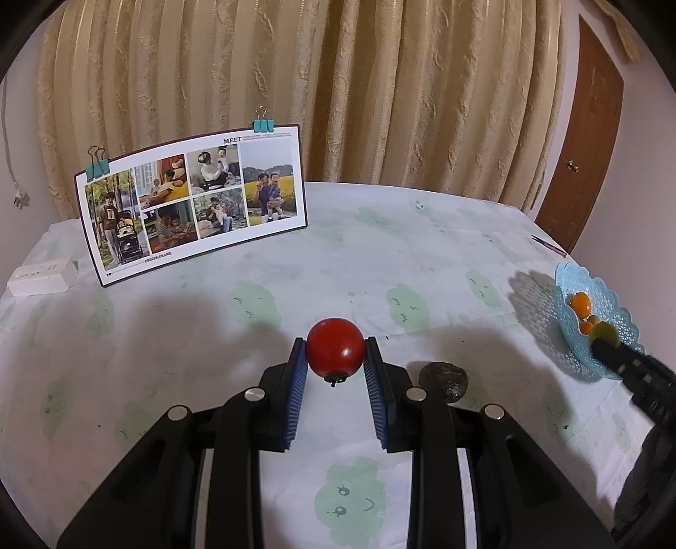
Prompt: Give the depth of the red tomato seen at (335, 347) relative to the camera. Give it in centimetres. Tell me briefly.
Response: The depth of the red tomato seen at (335, 347) is 10.7cm.

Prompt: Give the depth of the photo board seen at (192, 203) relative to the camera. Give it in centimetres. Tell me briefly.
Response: The depth of the photo board seen at (192, 203) is 25.8cm.

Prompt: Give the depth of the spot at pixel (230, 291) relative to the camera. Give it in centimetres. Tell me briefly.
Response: The depth of the spot at pixel (230, 291) is 24.7cm.

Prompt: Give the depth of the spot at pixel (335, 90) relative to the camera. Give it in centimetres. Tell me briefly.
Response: The depth of the spot at pixel (335, 90) is 58.0cm.

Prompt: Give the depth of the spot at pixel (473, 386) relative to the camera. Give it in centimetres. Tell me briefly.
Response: The depth of the spot at pixel (473, 386) is 18.9cm.

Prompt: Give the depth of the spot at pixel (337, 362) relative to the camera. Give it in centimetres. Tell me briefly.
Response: The depth of the spot at pixel (337, 362) is 10.5cm.

